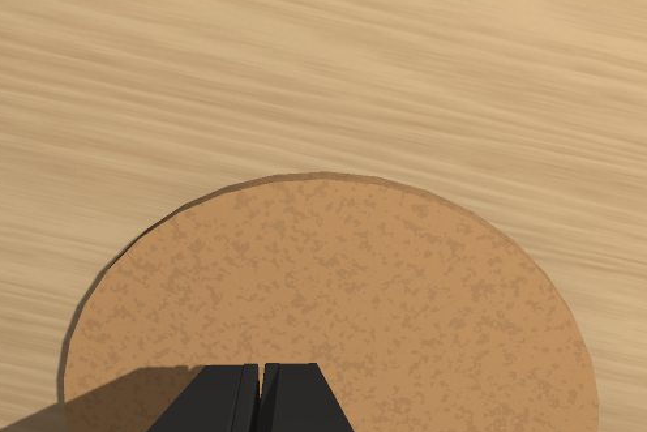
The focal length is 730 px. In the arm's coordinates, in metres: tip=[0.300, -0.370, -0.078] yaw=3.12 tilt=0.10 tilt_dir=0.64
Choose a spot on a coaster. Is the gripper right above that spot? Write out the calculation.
Coaster: pixel (359, 303)
Where the gripper would land: (279, 332)
Offset right in the picture ~ 0.015 m
Offset up in the picture ~ 0.007 m
Picture right, in the arm's axes = (cos(yaw), sin(yaw)) = (cos(3.12), sin(3.12)) = (-1.000, 0.022)
Picture up, in the arm's axes = (-sin(yaw), cos(yaw)) = (-0.022, -1.000)
Move = offset right * picture right + offset up * picture up = 0.015 * (-1.000, 0.022) + 0.007 * (-0.022, -1.000) = (-0.015, -0.007) m
Target = tip + move = (0.300, -0.370) + (-0.015, -0.007) = (0.285, -0.377) m
Length of the move = sqrt((-0.015)**2 + (-0.007)**2) = 0.017 m
Lined up (within 0.02 m)? 0.017 < 0.02, so yes
